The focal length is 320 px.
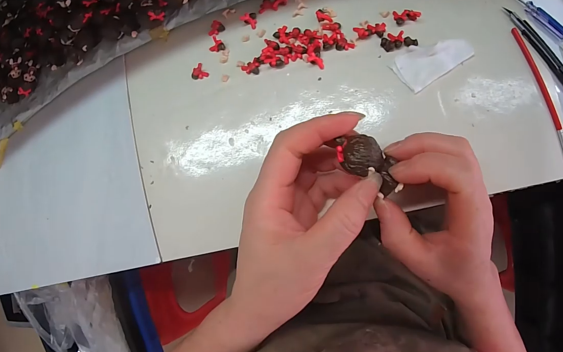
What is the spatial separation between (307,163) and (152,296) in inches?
21.97

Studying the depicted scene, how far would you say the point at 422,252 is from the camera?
0.596ft

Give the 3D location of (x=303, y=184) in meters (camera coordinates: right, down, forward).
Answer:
(0.015, 0.006, 0.216)

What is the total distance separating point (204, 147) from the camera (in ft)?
0.848

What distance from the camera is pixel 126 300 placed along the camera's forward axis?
51.6 cm

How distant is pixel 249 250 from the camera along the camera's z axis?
0.594 ft

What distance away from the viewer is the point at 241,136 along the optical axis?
0.254 m

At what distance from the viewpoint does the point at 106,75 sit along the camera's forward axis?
0.279 metres

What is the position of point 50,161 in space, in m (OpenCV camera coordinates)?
(-0.259, -0.030, 0.287)

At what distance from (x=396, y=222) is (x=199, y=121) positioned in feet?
0.579

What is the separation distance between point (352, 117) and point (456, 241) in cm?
9.5

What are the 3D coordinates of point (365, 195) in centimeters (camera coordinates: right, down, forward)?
(4.8, 1.0, 17.5)

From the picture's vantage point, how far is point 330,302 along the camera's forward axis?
31.4 cm

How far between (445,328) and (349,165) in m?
0.305

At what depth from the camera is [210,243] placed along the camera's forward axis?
0.847 feet

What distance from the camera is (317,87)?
0.244 meters
